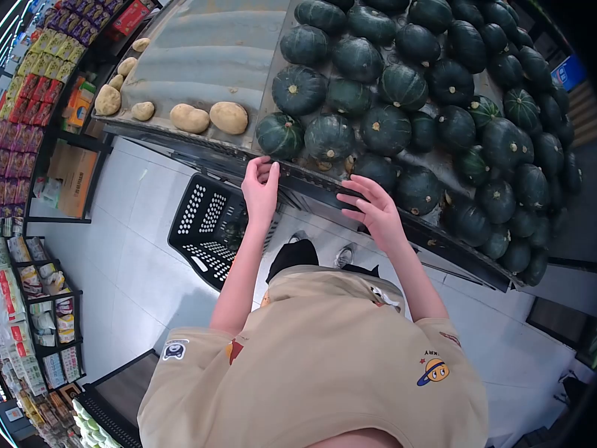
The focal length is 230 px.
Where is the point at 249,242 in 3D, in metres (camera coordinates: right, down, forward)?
(-0.082, 0.031, 0.378)

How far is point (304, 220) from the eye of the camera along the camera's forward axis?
143.9 centimetres

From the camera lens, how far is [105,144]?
1.77 metres

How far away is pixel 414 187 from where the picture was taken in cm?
37.9

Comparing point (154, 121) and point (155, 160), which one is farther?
point (155, 160)

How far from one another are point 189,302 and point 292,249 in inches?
46.02

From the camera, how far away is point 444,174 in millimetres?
410

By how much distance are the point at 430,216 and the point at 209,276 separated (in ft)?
2.65

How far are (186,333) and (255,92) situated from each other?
1.677 feet

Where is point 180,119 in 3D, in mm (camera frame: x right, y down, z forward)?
(-281, -262, 464)

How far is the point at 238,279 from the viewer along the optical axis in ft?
1.21

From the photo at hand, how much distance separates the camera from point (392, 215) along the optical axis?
34.4 cm

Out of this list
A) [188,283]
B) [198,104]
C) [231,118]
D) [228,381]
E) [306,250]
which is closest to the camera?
[228,381]

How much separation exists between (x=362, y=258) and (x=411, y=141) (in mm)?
1081

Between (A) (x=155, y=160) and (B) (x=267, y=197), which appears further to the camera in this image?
(A) (x=155, y=160)

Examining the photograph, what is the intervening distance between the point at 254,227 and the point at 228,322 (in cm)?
17.2

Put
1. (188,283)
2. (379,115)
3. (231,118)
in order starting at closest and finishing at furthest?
(379,115) → (231,118) → (188,283)

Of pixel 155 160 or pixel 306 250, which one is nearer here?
pixel 306 250

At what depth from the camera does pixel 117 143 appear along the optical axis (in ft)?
5.85

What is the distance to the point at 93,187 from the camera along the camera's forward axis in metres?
1.76

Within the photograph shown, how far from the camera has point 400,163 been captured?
43.4cm

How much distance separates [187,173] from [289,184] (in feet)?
4.65

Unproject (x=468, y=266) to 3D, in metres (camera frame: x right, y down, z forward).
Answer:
(0.462, 0.105, 0.485)
